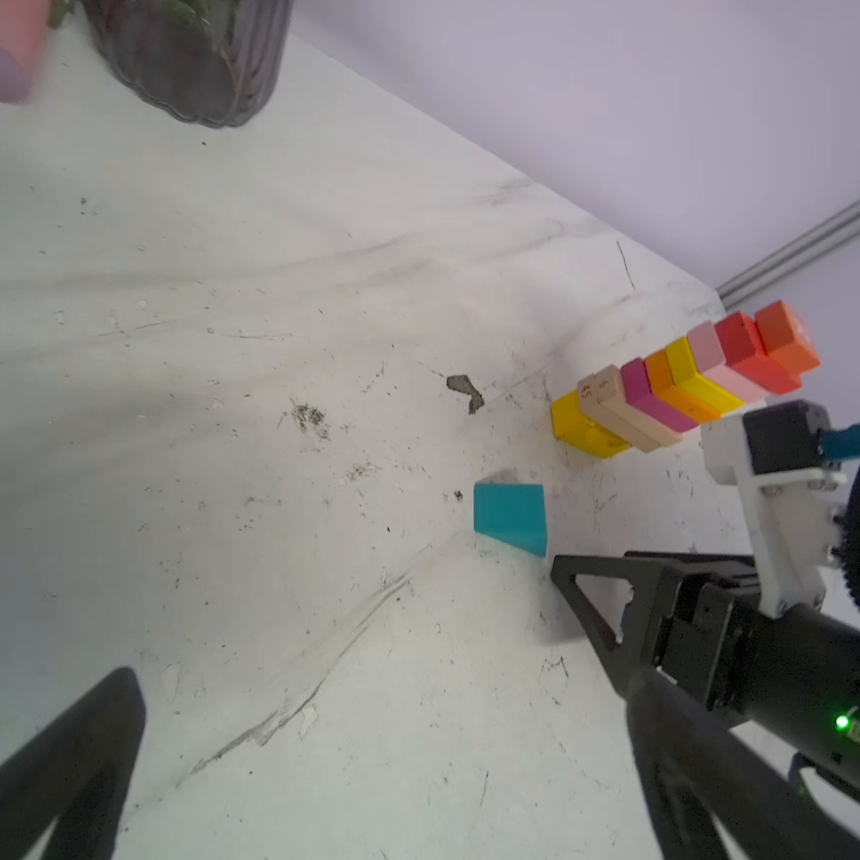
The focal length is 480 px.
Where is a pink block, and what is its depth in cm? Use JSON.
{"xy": [643, 398], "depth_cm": 31.3}
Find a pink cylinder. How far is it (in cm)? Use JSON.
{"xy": [3, 40], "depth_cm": 20.5}
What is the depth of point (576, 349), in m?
0.432
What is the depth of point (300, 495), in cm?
23.0
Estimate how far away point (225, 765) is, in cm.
17.3
